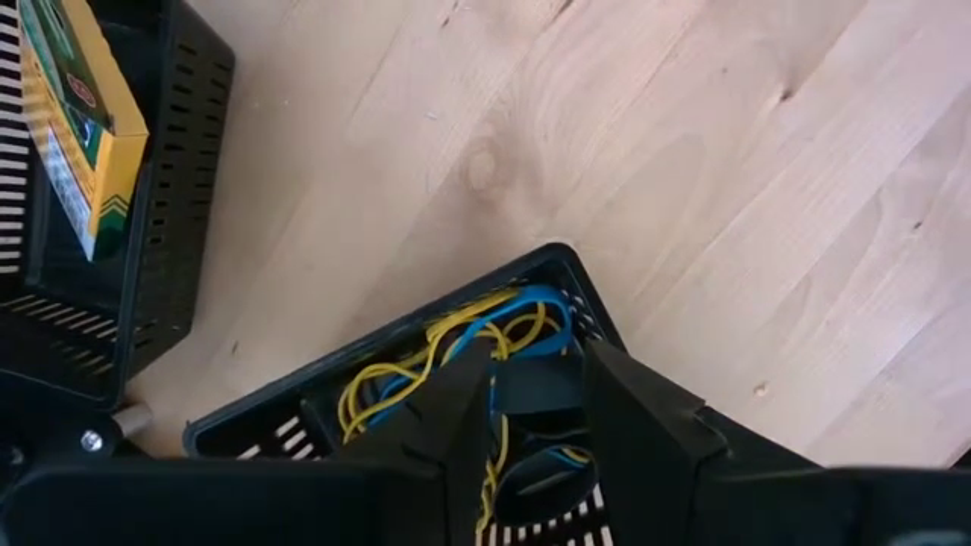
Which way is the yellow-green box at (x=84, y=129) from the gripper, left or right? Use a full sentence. Aligning the TCP with the yellow-green box at (x=84, y=129) requires a shift to the left.
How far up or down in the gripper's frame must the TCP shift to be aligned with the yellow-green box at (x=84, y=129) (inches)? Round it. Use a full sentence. The gripper's vertical error to the yellow-green box at (x=84, y=129), expressed in its own frame, is 2 inches up.
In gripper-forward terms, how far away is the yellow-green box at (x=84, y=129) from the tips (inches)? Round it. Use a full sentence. The yellow-green box at (x=84, y=129) lies ahead of the gripper tips, along the gripper axis, by 3 inches.
